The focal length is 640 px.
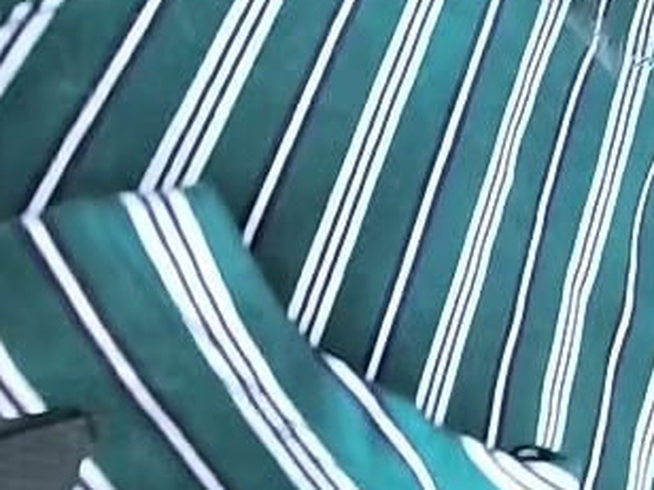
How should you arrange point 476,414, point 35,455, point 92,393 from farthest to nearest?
point 476,414 > point 92,393 > point 35,455

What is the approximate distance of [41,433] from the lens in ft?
0.25

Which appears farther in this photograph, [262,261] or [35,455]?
[262,261]

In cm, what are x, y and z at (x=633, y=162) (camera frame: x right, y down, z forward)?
(11.2, -2.9, 24.3)

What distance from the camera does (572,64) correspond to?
0.799 ft

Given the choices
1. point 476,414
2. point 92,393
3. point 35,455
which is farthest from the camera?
point 476,414

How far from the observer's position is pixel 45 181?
0.14 m

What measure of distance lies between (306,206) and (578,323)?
98 millimetres

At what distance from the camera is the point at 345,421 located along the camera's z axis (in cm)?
14.3

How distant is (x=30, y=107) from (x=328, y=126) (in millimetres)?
72

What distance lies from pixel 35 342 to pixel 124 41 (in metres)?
0.07

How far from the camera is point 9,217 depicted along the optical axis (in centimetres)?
13.2

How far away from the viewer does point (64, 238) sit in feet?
0.42

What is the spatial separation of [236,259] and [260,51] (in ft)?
0.20

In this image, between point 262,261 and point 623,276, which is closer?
point 262,261

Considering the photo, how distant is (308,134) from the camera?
0.577ft

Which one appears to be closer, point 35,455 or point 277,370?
point 35,455

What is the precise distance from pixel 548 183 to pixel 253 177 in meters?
0.11

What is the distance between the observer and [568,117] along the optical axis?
0.23m

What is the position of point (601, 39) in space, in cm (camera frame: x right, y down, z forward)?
(10.2, -7.4, 25.6)

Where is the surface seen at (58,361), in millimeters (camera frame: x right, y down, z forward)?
(-52, 23, 124)

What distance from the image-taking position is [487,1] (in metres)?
0.23

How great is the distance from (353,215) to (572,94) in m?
0.11
